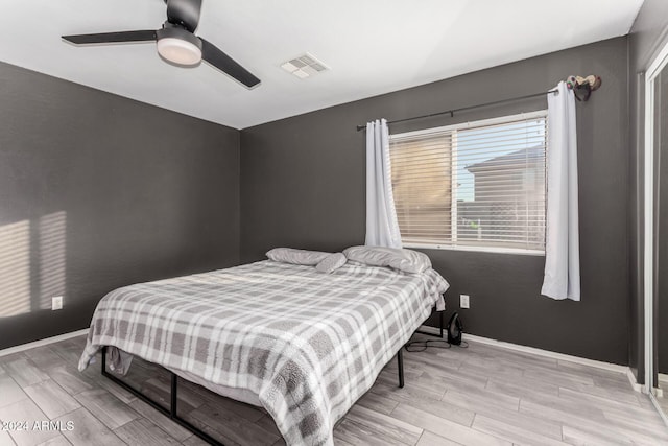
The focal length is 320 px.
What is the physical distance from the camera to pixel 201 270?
164 inches

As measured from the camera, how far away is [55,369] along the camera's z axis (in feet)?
7.78

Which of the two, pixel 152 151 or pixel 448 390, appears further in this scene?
pixel 152 151

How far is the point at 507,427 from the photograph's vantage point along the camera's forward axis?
1706 mm

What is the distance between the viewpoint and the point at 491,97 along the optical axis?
2.81m

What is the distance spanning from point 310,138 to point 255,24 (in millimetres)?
1847

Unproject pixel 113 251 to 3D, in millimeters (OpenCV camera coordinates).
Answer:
(-2328, 297, 3334)

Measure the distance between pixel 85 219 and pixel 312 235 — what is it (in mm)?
2346

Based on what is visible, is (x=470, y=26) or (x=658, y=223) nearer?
(x=658, y=223)

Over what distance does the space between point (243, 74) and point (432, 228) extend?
217 cm

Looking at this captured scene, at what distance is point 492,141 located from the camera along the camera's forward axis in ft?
9.29

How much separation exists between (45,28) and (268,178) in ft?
8.30

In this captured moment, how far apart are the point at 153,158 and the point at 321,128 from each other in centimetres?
199

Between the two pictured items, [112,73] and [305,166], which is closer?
[112,73]

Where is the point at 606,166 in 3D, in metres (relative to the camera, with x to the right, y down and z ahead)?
(2.03, -0.42, 2.36)

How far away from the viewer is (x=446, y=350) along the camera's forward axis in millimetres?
2697

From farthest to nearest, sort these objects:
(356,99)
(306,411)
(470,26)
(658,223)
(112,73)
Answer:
(356,99)
(112,73)
(470,26)
(658,223)
(306,411)

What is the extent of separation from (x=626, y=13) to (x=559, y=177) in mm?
1092

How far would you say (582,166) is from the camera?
7.98ft

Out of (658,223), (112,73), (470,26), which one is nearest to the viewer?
(658,223)

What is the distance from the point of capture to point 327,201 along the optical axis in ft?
12.5

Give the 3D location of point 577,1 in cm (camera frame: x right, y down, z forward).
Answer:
(152, -138, 197)

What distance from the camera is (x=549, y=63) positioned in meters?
2.57
